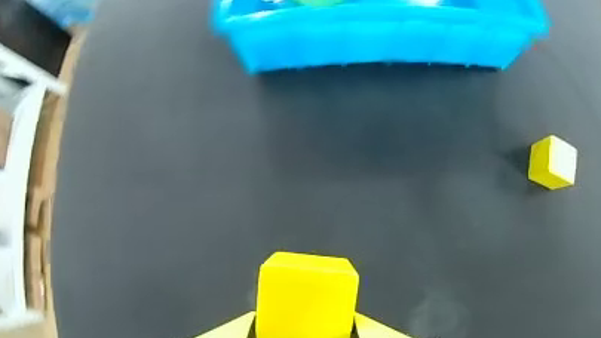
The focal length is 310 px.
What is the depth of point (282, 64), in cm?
22.1
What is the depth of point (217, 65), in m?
0.241
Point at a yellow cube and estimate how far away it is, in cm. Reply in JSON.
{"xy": [306, 289], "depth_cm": 9.8}
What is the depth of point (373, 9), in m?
0.153
